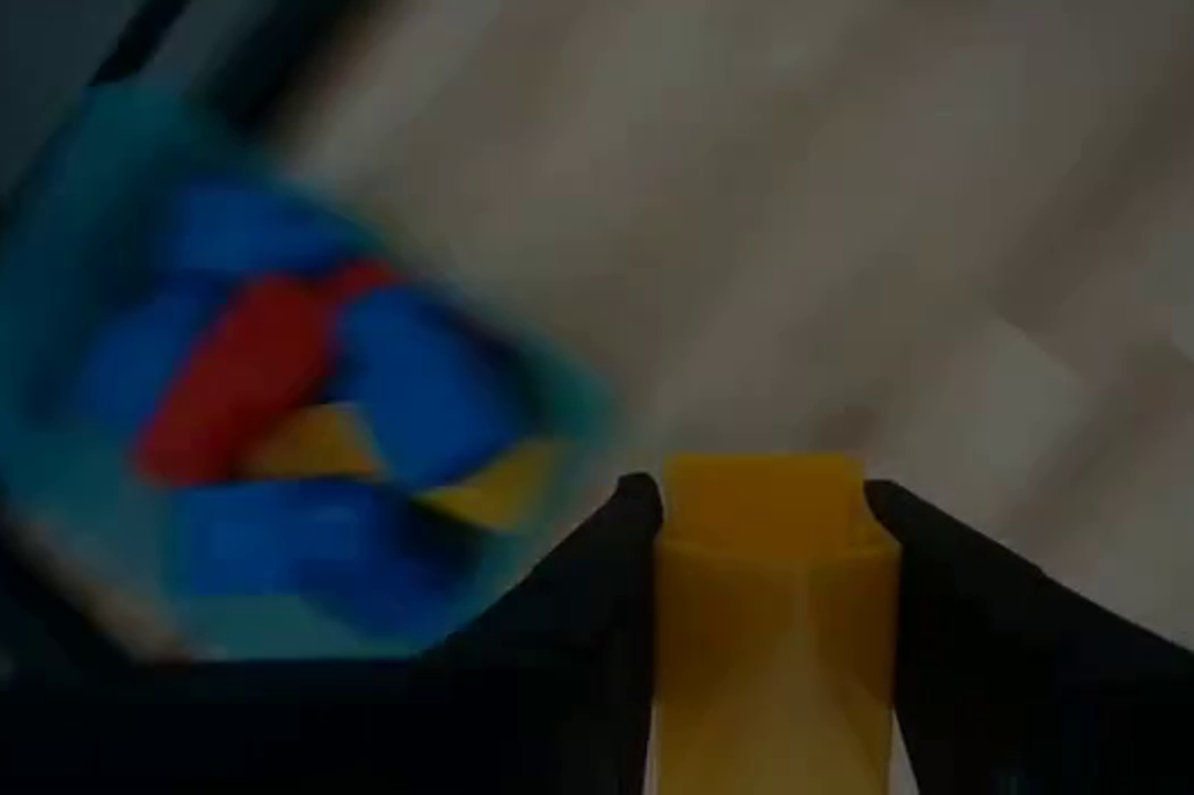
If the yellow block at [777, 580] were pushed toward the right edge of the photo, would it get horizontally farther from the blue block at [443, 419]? Yes
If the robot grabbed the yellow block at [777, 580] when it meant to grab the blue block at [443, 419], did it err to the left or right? Right
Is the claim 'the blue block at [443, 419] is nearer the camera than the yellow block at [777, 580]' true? No
